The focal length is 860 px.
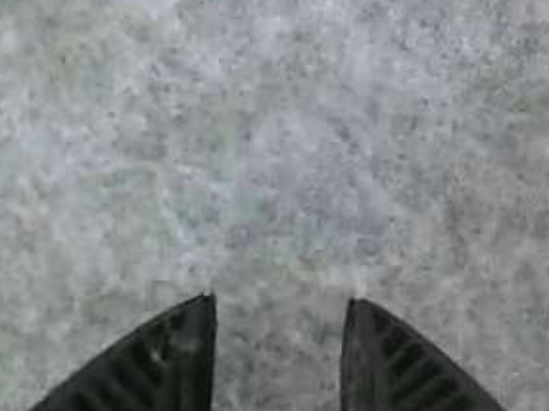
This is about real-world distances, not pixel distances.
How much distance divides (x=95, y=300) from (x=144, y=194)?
1.8 centimetres

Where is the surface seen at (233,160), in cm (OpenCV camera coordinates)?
(-0.7, -0.7, 14.0)

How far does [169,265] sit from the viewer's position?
0.453ft

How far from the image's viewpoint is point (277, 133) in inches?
5.58

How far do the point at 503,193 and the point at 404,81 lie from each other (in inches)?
1.01

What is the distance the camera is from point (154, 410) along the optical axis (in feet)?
0.344

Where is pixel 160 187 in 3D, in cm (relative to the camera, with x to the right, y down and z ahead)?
(-1.8, -0.3, 13.8)

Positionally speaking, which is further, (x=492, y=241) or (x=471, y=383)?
(x=492, y=241)

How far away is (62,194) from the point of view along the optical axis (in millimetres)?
136

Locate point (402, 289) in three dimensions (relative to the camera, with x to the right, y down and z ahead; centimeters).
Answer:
(2.1, 1.4, 14.3)

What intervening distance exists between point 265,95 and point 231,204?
0.019 meters

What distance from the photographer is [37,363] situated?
13.4 cm

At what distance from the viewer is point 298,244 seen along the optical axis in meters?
0.141

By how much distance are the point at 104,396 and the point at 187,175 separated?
0.044 metres

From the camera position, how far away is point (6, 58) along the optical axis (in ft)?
0.444

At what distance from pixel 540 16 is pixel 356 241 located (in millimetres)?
52

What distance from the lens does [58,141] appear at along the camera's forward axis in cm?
13.6

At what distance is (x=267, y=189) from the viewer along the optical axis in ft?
0.462

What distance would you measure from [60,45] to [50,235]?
1.17 inches

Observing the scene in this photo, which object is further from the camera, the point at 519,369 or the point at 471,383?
the point at 519,369
